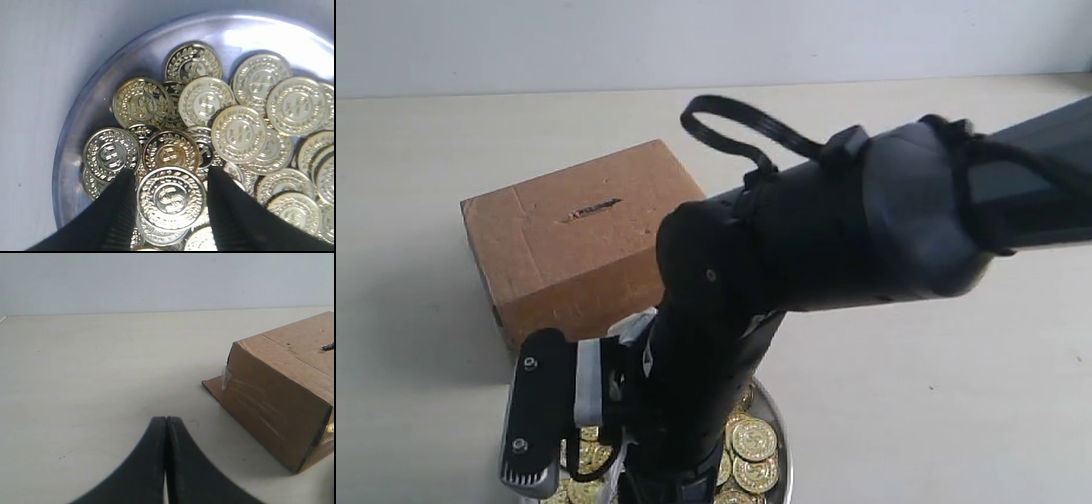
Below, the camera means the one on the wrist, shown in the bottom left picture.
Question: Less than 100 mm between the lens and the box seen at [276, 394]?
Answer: No

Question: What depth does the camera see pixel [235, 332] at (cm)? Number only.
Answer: 55.3

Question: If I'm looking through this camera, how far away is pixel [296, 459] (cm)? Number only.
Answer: 27.4

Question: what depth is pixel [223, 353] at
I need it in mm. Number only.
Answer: 484

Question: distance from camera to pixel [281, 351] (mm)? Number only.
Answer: 297

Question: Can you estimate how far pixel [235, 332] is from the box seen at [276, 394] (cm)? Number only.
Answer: 29.9

